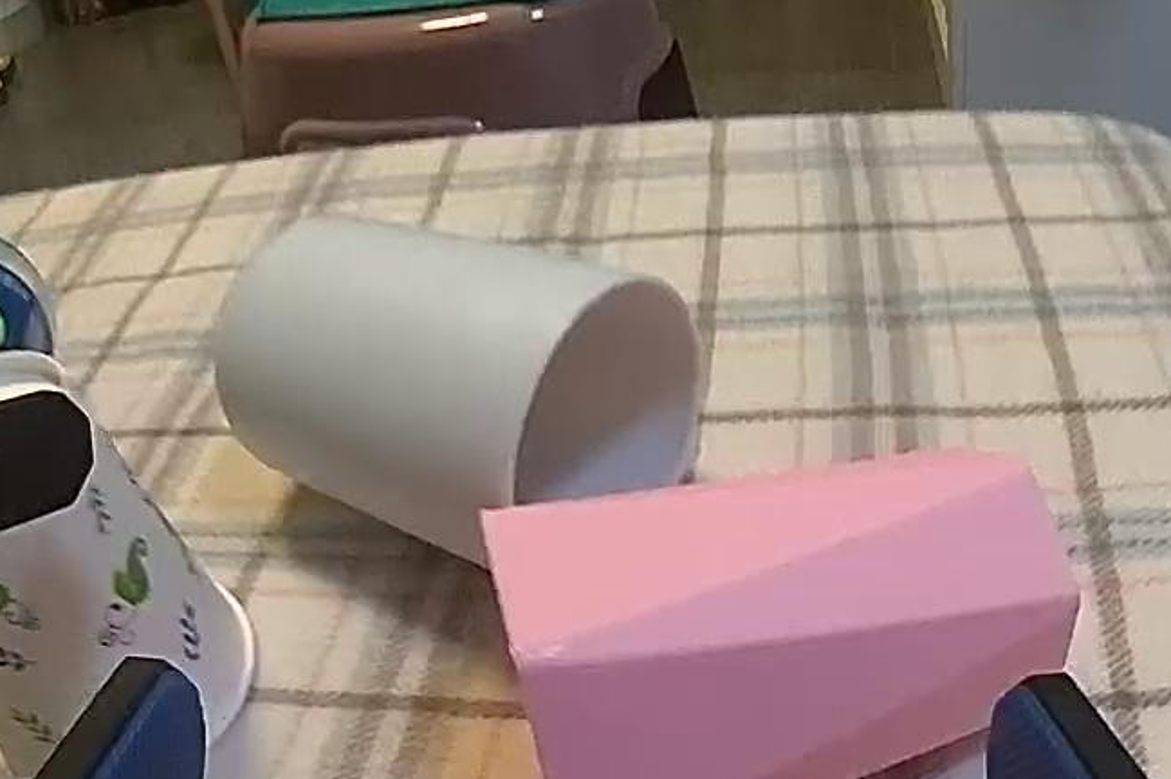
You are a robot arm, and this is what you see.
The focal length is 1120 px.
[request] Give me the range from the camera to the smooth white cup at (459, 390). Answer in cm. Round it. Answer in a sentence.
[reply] Looking through the camera, the smooth white cup at (459, 390) is about 21 cm away.
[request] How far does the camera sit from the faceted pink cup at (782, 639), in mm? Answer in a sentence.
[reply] The distance from the camera to the faceted pink cup at (782, 639) is 164 mm.
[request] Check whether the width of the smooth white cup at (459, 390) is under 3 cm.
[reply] no
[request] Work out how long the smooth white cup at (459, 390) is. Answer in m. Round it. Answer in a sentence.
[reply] The span of the smooth white cup at (459, 390) along its longest direction is 0.12 m.
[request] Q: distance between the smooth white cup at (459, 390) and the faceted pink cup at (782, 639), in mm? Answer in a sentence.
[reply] The straight-line distance between the smooth white cup at (459, 390) and the faceted pink cup at (782, 639) is 83 mm.
